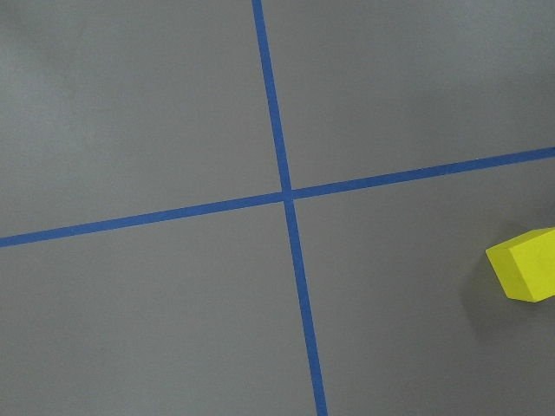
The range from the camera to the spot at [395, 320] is 15.2 inches.
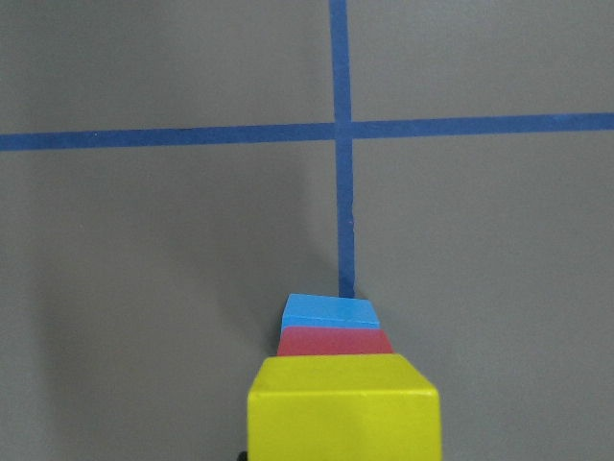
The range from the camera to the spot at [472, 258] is 10.4 inches.
